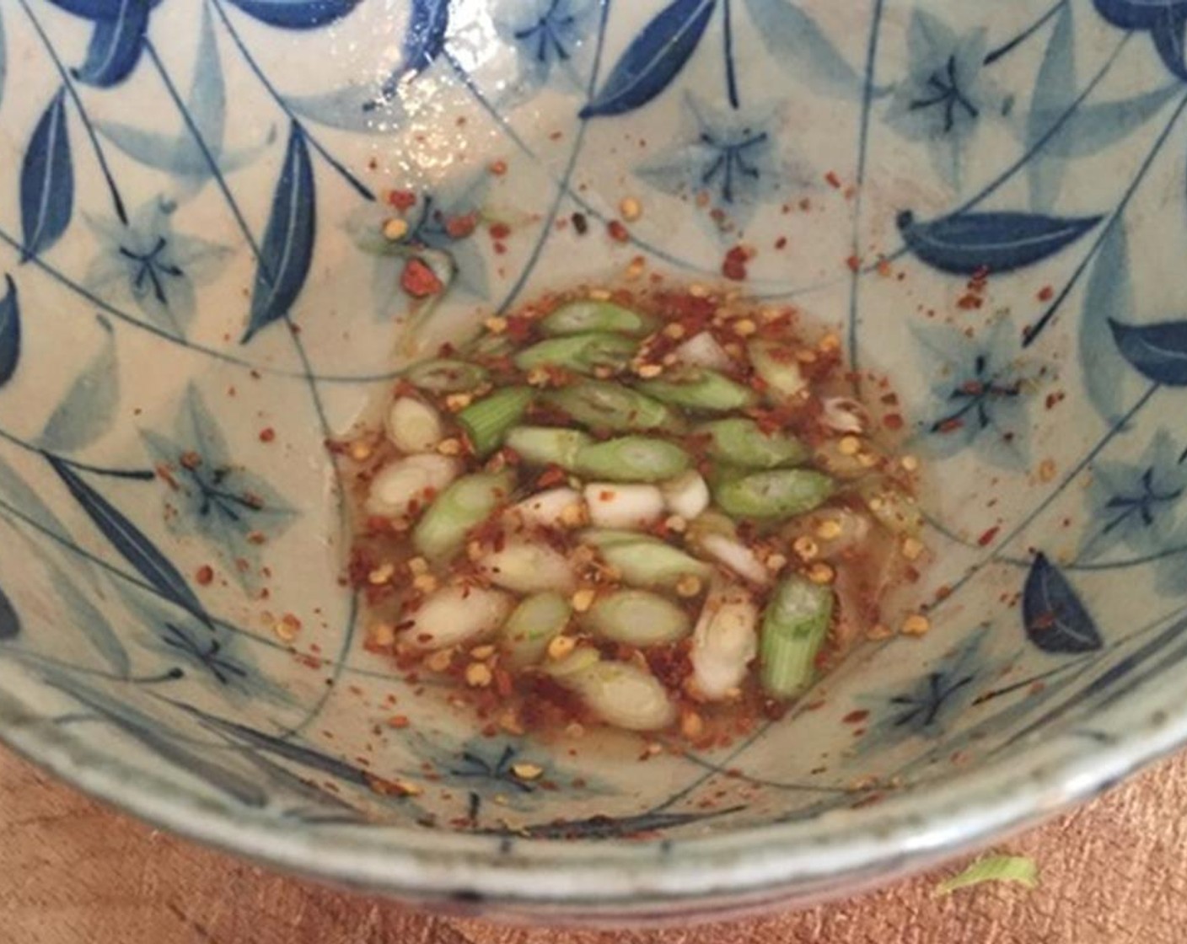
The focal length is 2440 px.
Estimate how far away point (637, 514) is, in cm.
28.3
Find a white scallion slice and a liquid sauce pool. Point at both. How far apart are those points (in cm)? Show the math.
White scallion slice: pixel (619, 693), depth ≈ 27.0 cm
Liquid sauce pool: pixel (631, 514), depth ≈ 28.3 cm
Difference in the image plane ≈ 2.0 cm
Depth difference = 28.3 - 27.0 = 1.3 cm
Total distance = √(difference in the image plane² + depth difference²) = √(2.0² + 1.3²) = 2.4 cm
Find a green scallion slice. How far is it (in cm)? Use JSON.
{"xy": [614, 407], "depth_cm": 29.3}
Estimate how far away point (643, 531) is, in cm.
28.3
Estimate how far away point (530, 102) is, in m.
0.313
